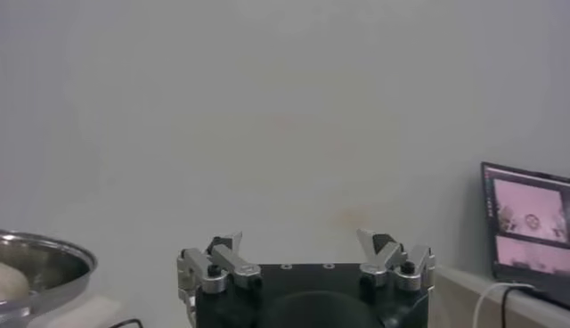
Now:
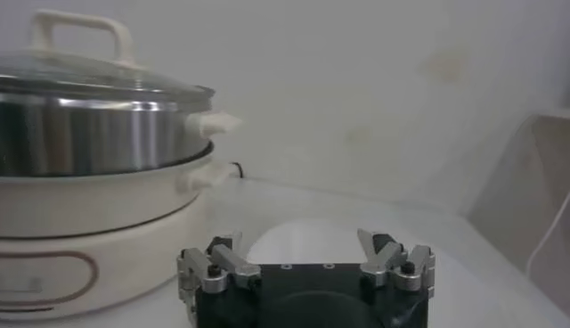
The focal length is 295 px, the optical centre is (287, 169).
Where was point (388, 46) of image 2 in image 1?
[303, 201]
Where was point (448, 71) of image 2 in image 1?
[357, 227]
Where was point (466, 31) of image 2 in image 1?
[368, 193]
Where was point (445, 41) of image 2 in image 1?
[352, 200]
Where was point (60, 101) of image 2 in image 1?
out of view
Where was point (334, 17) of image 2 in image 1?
[253, 172]
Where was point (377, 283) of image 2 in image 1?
on the gripper
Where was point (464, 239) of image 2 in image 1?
out of view
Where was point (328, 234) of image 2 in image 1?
out of view
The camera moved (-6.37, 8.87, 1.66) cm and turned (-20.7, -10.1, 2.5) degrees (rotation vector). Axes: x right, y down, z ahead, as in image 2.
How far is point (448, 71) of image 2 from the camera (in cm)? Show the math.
In image 1: (357, 227)
Lens distortion: small
Corrected for the turn = (357, 227) rotated by (20.7, 10.1, -2.5) degrees = (415, 115)
Shift in y = 115 - 71 = 44 px
Pixels from centre = 115 - 169 = -54 px
Depth = (focal length × move down - pixels from centre × move ahead) / shift = (295 × 8.87 - (-54) × 1.66) / 44 = (2616.65 - (-89.64)) / 44 = 2706.29 / 44 = 61.5 cm
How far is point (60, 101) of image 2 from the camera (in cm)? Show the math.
In image 1: out of view, so can't triangulate
Depth by eye ≈ 21.7 cm
